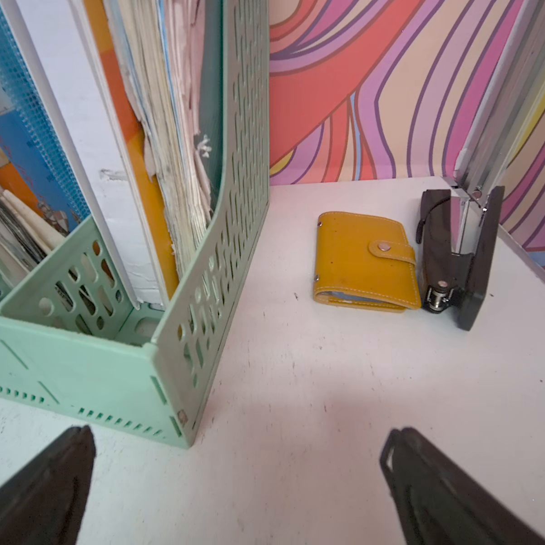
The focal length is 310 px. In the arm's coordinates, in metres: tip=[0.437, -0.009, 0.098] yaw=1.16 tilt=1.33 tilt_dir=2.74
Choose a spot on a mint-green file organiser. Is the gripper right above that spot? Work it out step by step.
Mint-green file organiser: pixel (62, 378)
Where the gripper would land: (254, 525)
Error right in the picture ≈ -0.100 m
Error up in the picture ≈ 0.048 m
Picture right, in the arm's axes = (cos(yaw), sin(yaw)) = (cos(1.16), sin(1.16)) = (0.399, 0.917)
Picture up, in the arm's axes = (-sin(yaw), cos(yaw)) = (-0.917, 0.399)
Move = error right · picture right + error up · picture up = -0.100 · (0.399, 0.917) + 0.048 · (-0.917, 0.399) = (-0.084, -0.073) m
Target = tip + move = (0.437, -0.009) + (-0.084, -0.073) = (0.353, -0.082) m
Distance to move = √((-0.084)² + (-0.073)²) = 0.111 m
Lined up (within 0.02 m)? 0.111 ≥ 0.02, so no
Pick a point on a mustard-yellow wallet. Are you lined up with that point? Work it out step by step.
Mustard-yellow wallet: pixel (364, 260)
Where the gripper would land: (254, 525)
Error right in the picture ≈ 0.099 m
Error up in the picture ≈ 0.169 m
Picture right, in the arm's axes = (cos(yaw), sin(yaw)) = (cos(1.16), sin(1.16)) = (0.399, 0.917)
Picture up, in the arm's axes = (-sin(yaw), cos(yaw)) = (-0.917, 0.399)
Move = error right · picture right + error up · picture up = 0.099 · (0.399, 0.917) + 0.169 · (-0.917, 0.399) = (-0.115, 0.158) m
Target = tip + move = (0.437, -0.009) + (-0.115, 0.158) = (0.322, 0.149) m
Distance to move = √((-0.115)² + 0.158²) = 0.195 m
Lined up (within 0.02 m)? 0.195 ≥ 0.02, so no
